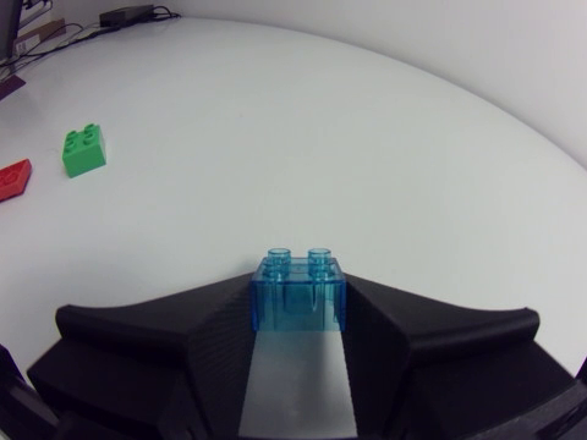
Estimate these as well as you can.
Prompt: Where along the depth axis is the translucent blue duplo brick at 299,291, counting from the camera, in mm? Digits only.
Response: 101

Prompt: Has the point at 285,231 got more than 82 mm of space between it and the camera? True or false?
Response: true

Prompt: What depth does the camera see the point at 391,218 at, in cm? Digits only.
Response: 16.6

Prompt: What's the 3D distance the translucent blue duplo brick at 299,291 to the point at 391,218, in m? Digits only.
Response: 0.092

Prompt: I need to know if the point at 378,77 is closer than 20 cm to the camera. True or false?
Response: false

